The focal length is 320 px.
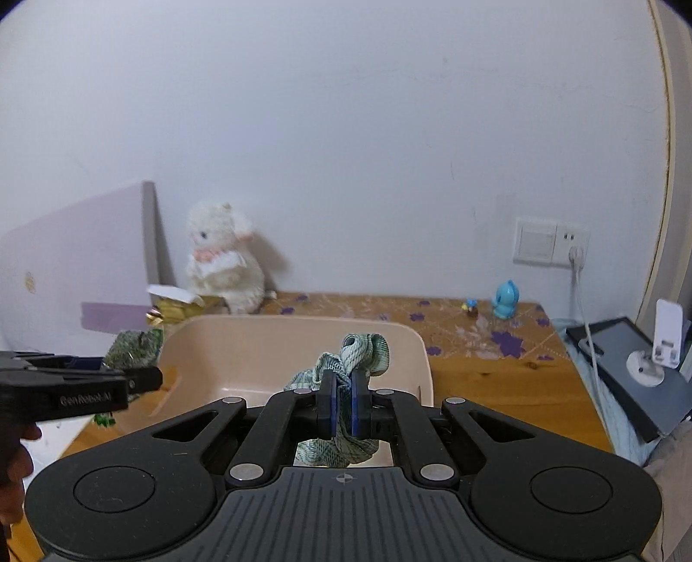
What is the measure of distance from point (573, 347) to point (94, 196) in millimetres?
1173

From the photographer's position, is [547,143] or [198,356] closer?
[198,356]

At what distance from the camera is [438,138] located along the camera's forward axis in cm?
49.6

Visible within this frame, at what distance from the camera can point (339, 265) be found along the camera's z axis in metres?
0.647

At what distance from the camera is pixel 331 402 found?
100mm

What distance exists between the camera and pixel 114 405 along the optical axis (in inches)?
5.27

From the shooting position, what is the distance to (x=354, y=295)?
667 millimetres

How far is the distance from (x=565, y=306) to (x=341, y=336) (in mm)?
536

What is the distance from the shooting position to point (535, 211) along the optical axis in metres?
0.518

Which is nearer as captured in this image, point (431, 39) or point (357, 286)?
point (431, 39)

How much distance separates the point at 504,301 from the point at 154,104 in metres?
0.841

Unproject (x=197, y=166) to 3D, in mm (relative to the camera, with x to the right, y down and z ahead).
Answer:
(-312, -293, 592)

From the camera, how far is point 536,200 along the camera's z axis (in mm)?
507

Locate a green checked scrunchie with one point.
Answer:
(359, 352)

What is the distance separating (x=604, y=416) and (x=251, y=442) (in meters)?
0.570

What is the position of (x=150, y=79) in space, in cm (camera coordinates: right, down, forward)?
(-43.8, -50.9, 49.9)

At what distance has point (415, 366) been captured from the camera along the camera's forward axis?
324 mm

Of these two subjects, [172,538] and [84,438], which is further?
[84,438]
